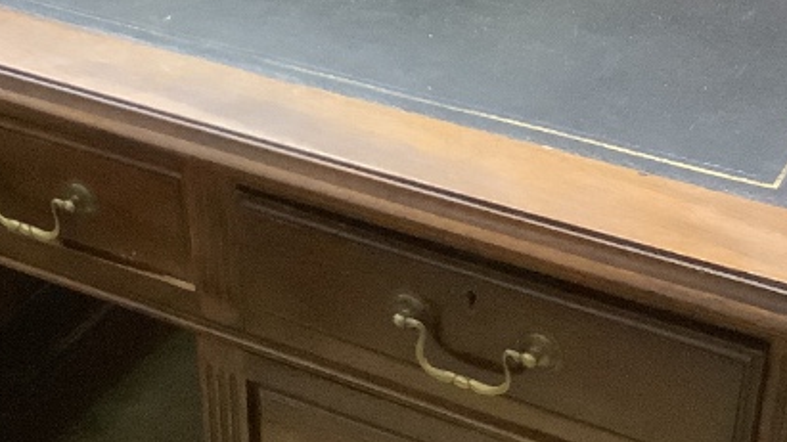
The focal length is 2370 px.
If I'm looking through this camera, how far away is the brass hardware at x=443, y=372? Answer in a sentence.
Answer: The estimated depth of the brass hardware at x=443, y=372 from the camera is 176.1 cm.
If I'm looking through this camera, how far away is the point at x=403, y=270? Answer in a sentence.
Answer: The estimated depth of the point at x=403, y=270 from the camera is 173.6 cm.
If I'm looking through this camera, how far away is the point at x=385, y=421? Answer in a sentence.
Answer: The estimated depth of the point at x=385, y=421 from the camera is 185.1 cm.
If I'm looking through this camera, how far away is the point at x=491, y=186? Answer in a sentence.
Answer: The estimated depth of the point at x=491, y=186 from the camera is 164.0 cm.
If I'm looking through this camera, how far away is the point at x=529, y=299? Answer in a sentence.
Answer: The estimated depth of the point at x=529, y=299 from the camera is 169.1 cm.
